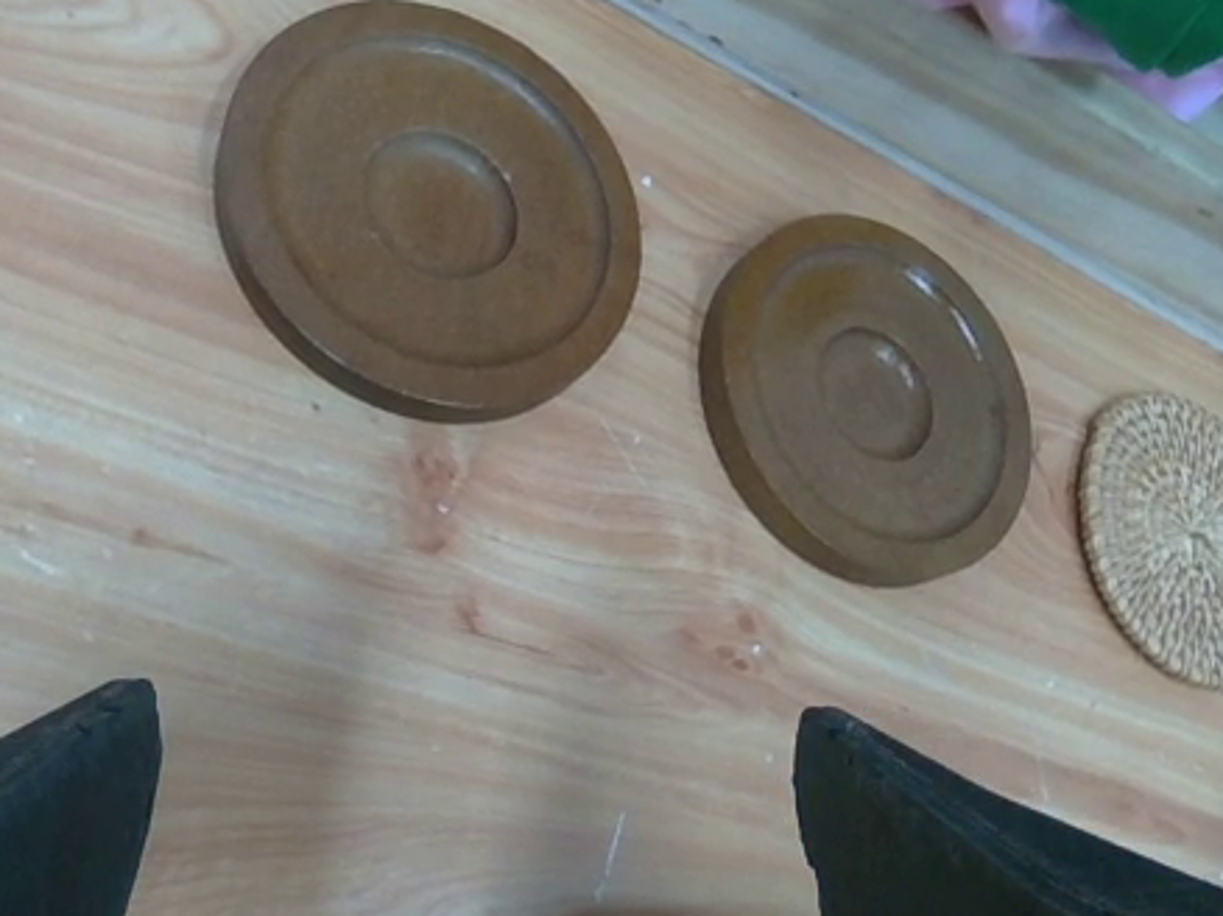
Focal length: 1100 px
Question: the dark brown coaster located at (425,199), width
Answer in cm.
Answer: The physical width of the dark brown coaster located at (425,199) comes out to 10.7 cm.

